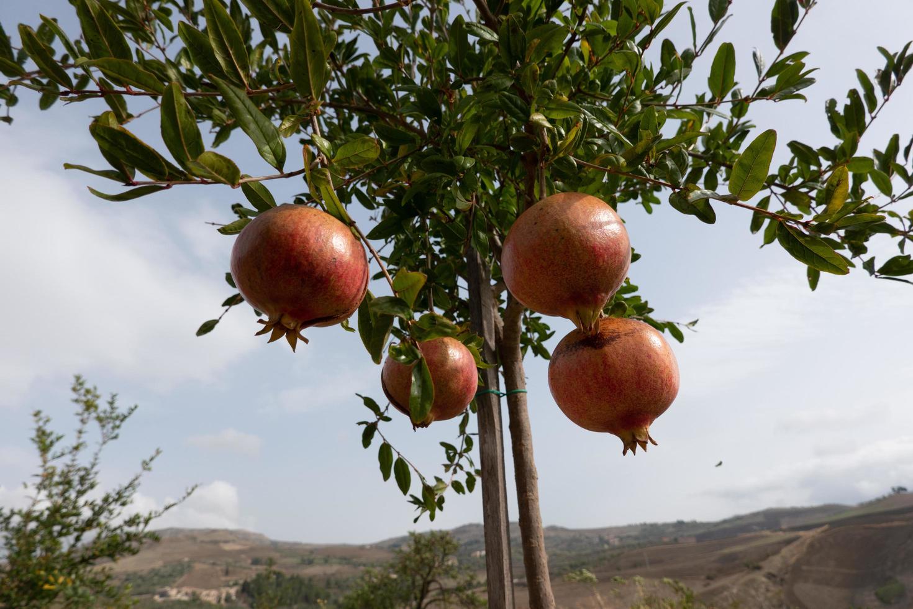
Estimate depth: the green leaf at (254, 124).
Seen from the camera, the green leaf at (254, 124) lies at a depth of 15.6 inches.

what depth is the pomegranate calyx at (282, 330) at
The pomegranate calyx at (282, 330) appears at a camera distance of 16.0 inches.

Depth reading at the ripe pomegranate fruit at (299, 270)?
The distance from the camera to the ripe pomegranate fruit at (299, 270) is 15.1 inches.

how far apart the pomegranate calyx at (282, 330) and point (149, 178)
As the crow flies, the pomegranate calyx at (282, 330) to point (149, 178) is 5.0 inches.

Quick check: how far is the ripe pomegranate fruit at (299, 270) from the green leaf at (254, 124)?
The ripe pomegranate fruit at (299, 270) and the green leaf at (254, 124) sit about 4.0 inches from each other.

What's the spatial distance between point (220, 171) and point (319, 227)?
The distance from point (220, 171) to point (319, 227) is 2.6 inches.

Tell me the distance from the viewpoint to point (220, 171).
The camera sees point (220, 171) at a depth of 14.6 inches.

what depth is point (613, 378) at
By my estimate, point (613, 378) is 18.4 inches from the camera.

